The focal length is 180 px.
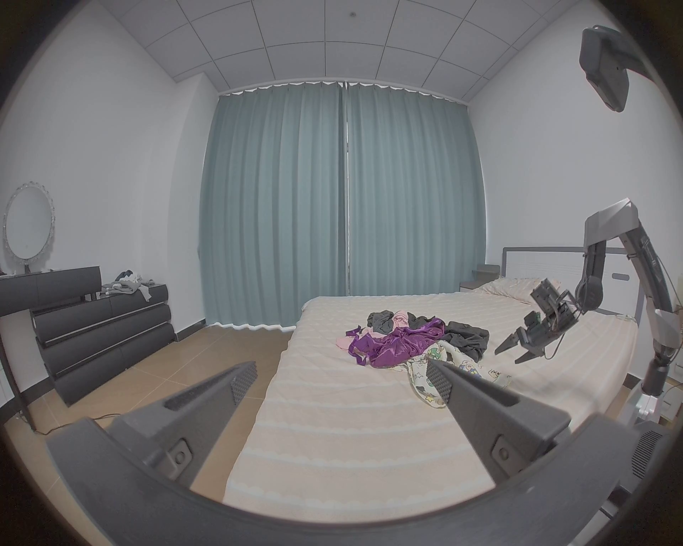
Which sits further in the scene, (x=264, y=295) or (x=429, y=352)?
(x=264, y=295)

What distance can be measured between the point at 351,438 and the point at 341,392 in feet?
0.46

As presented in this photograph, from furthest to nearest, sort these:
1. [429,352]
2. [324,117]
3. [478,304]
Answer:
[324,117] > [478,304] > [429,352]

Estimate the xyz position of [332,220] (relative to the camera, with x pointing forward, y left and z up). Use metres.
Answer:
(1.748, 0.082, 0.512)

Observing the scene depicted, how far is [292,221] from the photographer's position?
1.74 meters

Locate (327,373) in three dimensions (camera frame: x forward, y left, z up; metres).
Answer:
(0.504, 0.040, -0.297)

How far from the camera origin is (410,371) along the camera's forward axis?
1.535 feet

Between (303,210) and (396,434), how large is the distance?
1785mm

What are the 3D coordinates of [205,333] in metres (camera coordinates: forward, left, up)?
(1.600, 1.408, -0.634)

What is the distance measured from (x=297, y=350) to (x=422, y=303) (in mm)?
987

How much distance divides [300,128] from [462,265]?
7.709 ft

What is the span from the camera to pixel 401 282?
183.8 cm

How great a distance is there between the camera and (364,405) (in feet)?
1.22

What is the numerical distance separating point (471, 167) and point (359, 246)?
175.1 centimetres

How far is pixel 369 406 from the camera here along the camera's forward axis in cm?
36.5

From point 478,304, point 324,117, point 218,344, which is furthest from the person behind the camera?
point 324,117

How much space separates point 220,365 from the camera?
1119 mm

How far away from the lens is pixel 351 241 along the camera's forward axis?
5.834 feet

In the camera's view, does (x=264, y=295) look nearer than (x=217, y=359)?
No

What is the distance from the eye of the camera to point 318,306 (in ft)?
4.12

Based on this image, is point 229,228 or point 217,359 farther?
point 229,228

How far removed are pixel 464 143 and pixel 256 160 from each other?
2.46 metres

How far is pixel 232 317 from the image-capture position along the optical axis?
71.15 inches
